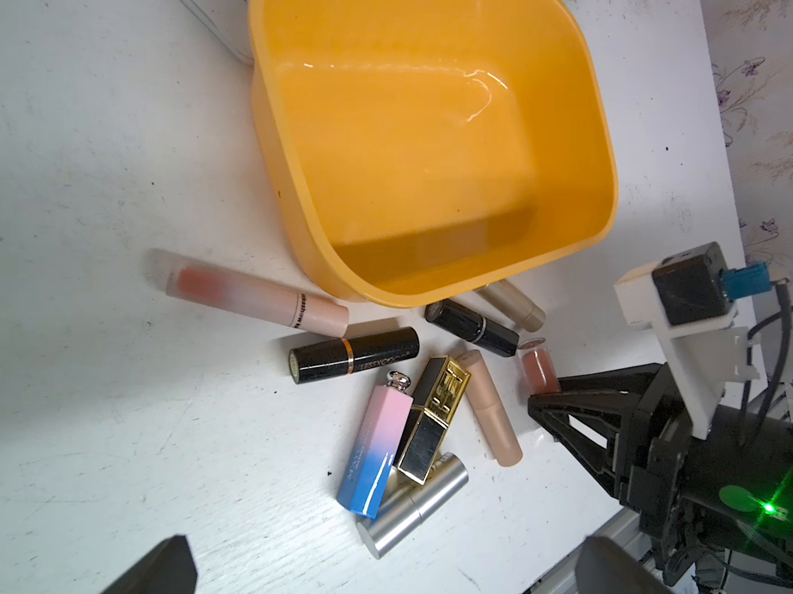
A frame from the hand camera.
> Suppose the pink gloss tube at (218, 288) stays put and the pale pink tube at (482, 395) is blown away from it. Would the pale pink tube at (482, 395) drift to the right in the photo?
yes
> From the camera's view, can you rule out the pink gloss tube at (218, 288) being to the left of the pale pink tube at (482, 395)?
no
